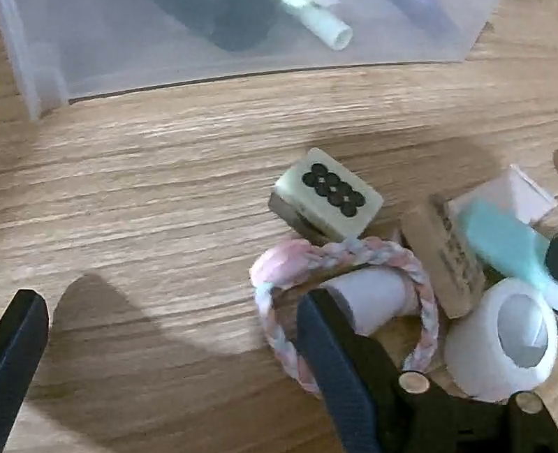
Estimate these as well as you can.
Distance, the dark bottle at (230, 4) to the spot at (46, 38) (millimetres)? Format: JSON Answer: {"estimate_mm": 72}
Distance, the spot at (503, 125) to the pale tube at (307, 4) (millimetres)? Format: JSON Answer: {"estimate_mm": 135}
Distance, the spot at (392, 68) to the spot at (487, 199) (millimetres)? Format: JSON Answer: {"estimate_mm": 88}
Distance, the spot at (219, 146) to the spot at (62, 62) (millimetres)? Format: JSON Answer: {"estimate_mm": 71}
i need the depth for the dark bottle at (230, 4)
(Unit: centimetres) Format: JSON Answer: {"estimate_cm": 14.9}
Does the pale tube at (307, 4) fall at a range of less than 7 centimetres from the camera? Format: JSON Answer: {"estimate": false}
